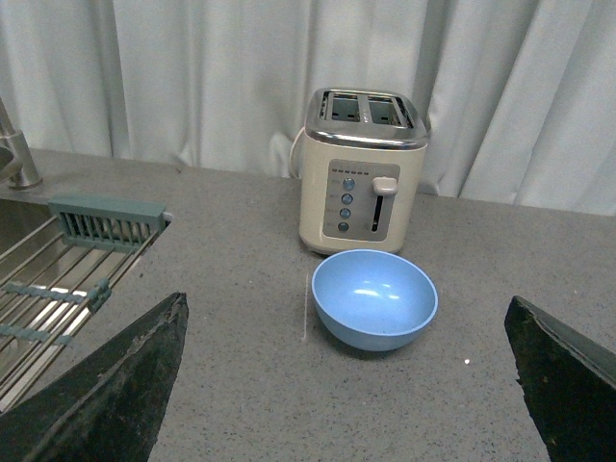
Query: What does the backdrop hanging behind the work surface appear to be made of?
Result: The backdrop appears to be made of fabric.
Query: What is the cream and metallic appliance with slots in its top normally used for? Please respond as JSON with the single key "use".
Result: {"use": "toasting bread"}
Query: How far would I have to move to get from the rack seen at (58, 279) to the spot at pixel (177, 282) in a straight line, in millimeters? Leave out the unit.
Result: 234
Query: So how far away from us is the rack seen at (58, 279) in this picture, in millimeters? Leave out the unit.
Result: 577
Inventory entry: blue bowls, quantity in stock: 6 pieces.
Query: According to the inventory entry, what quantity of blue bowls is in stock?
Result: The inventory entry states that 6 pieces are in stock.
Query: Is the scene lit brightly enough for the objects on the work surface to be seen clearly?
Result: Yes, the scene is lit well enough for the objects to be seen clearly.
